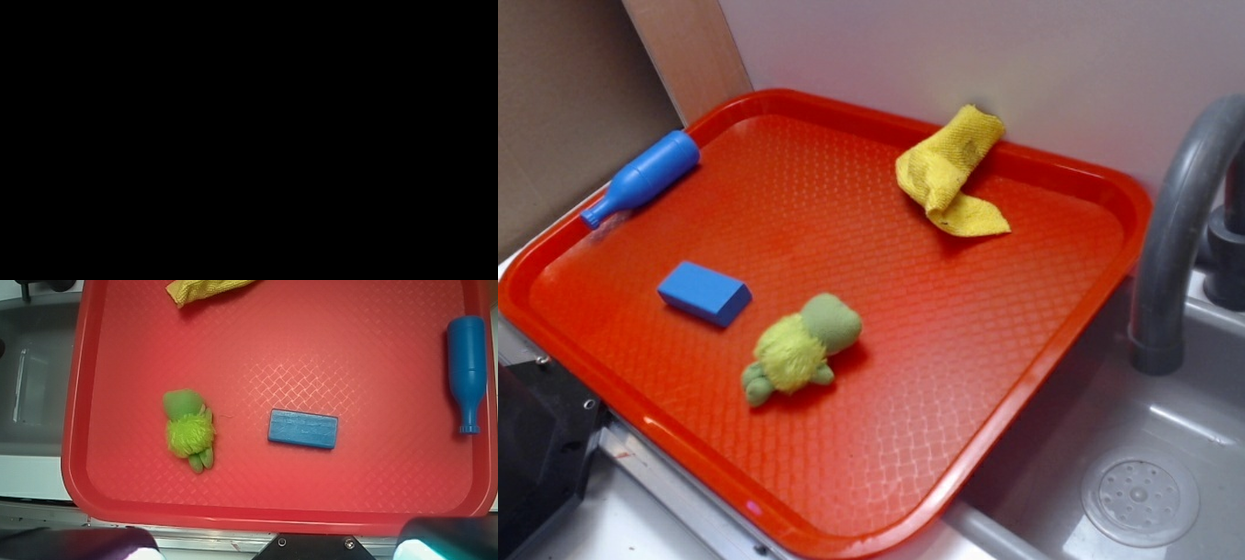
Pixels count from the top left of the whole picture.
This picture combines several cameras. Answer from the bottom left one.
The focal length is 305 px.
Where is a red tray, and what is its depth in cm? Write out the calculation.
Position in the image: (377, 315)
Edge pixels: (72, 371), (494, 386)
Span in pixels = √((494 − 72)² + (386 − 371)²) = 422 px
Actual span ≈ 42.3 cm
Depth = focal length × actual span / span in pixels = 305 × 42.3 / 422 = 30.6 cm
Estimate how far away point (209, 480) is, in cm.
29.8
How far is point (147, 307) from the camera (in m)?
0.318
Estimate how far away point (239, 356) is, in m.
0.310
